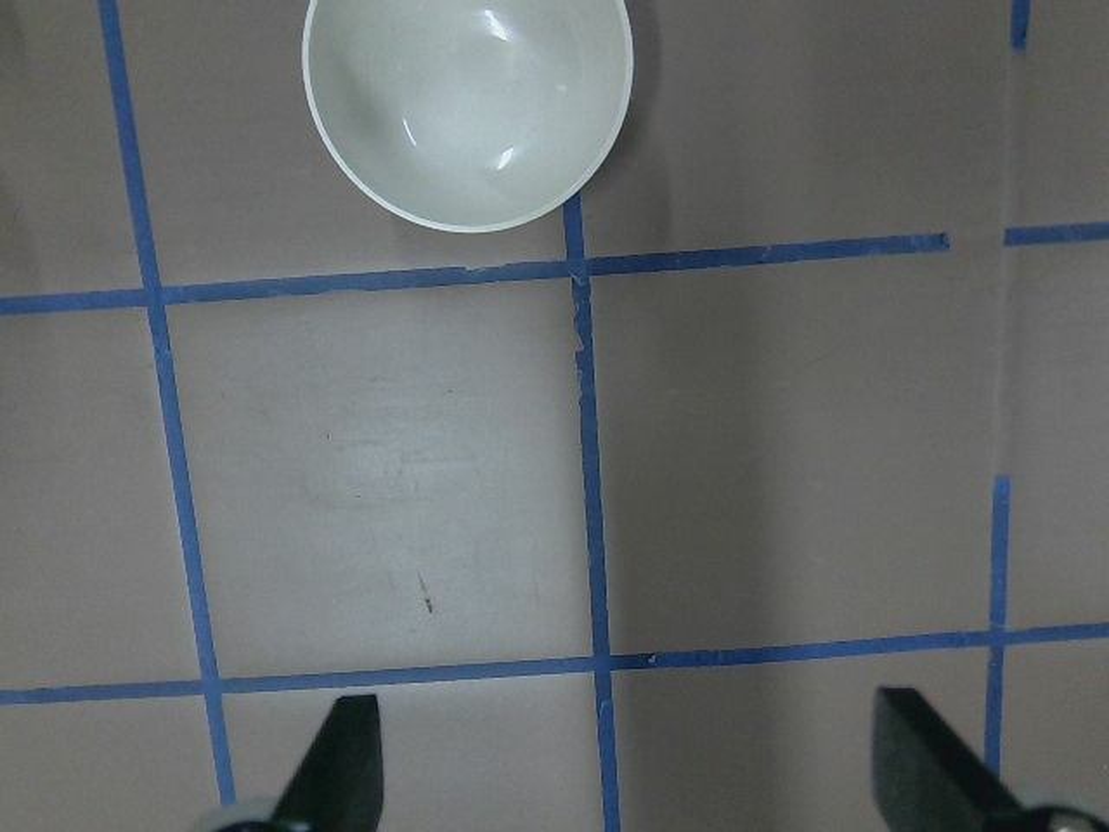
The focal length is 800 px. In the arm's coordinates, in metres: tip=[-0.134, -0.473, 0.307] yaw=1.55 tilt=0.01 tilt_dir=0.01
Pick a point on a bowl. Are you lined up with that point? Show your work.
Bowl: pixel (472, 113)
Spot straight below the gripper: (584, 450)
Error right in the image ≈ -0.057 m
Error up in the image ≈ 0.187 m
Image right, in the arm's axes = (cos(yaw), sin(yaw)) = (cos(1.55), sin(1.55)) = (0.021, 1.000)
Image up, in the arm's axes = (-sin(yaw), cos(yaw)) = (-1.000, 0.021)
Move = error right · image right + error up · image up = -0.057 · (0.021, 1.000) + 0.187 · (-1.000, 0.021) = (-0.188, -0.053) m
Target = tip + move = (-0.134, -0.473) + (-0.188, -0.053) = (-0.322, -0.526) m
Distance to move = √((-0.188)² + (-0.053)²) = 0.195 m
Lined up (within 0.02 m)? 0.195 ≥ 0.02, so no
